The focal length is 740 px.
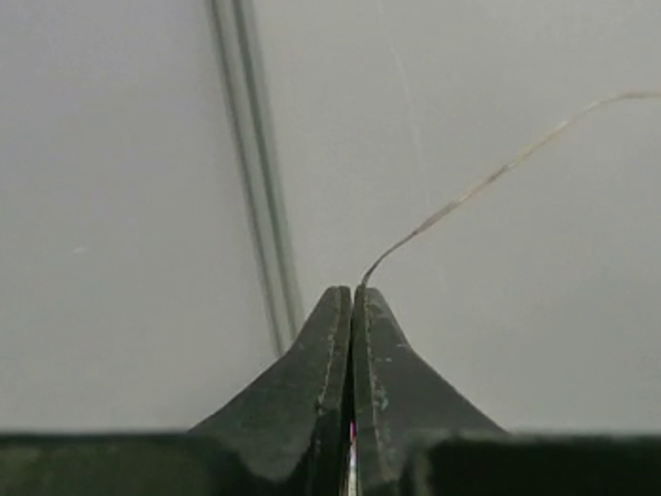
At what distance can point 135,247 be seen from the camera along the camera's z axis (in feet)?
2.307

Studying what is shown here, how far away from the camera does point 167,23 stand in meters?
0.641

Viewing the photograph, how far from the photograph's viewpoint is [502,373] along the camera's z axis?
0.618m

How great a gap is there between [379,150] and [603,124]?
214 mm

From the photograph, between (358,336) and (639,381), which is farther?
(639,381)

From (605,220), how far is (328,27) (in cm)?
26.7

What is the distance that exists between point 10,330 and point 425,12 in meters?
0.440

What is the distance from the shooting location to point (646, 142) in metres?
0.417

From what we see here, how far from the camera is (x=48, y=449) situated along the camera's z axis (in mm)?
35

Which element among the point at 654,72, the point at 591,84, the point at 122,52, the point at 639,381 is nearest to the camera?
the point at 654,72

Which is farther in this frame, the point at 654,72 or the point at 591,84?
the point at 591,84

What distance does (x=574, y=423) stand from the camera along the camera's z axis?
1.892 ft

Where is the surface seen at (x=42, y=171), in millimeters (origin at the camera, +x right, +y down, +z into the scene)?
(-238, -64, 619)

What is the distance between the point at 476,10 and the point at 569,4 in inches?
2.72

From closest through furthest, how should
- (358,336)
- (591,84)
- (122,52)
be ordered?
(358,336)
(591,84)
(122,52)

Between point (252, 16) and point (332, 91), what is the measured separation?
0.366 feet

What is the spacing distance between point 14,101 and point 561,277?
0.437 m

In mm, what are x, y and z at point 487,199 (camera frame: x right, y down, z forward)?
(115, -36, 538)

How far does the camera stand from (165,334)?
0.764 m

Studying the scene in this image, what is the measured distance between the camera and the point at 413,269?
2.123 ft

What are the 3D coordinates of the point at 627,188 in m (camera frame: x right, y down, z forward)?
(0.180, -0.036, 0.441)

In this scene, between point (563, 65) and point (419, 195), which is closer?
point (563, 65)

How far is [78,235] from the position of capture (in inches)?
26.02
